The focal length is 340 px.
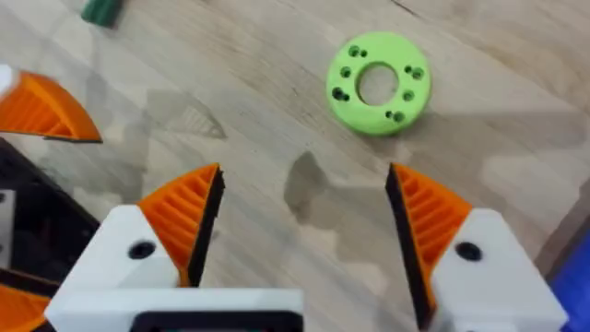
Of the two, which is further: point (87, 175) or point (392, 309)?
point (87, 175)

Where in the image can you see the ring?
(378, 71)

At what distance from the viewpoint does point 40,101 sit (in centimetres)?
20.8

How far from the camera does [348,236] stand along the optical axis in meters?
0.329

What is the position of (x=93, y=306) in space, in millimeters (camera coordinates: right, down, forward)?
(-64, 45, 105)

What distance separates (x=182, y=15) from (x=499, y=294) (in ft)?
1.234

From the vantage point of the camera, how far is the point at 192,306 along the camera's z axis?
103mm

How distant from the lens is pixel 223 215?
1.190ft

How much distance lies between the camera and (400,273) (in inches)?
12.54

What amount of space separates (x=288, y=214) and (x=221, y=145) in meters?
0.102

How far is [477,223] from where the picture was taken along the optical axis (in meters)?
0.165

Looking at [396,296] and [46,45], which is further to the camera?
[46,45]

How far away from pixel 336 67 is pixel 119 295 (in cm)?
25.3

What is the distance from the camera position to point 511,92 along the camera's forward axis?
28.7 cm

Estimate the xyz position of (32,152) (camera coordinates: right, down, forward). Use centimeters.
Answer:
(-33.7, -1.1, 42.7)

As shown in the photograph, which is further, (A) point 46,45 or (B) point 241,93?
(A) point 46,45

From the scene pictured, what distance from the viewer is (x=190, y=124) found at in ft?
1.209

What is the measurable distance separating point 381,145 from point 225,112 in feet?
0.539
